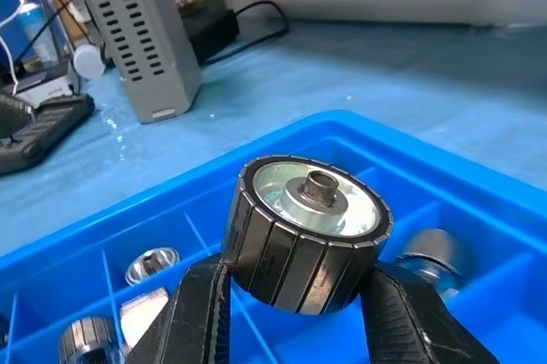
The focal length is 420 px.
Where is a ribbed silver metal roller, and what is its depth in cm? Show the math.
Location: (308, 227)
Edge pixels: (232, 208), (371, 263)
Size in pixels = sqrt((371 - 232)**2 + (263 - 208)**2) = 149 px
Physical size ~ 3.2 cm
Distance = focal length * physical size / size in pixels = 420 * 3.2 / 149 = 9.0 cm
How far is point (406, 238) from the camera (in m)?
0.200
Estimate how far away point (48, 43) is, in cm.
85.1
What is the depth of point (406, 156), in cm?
21.7
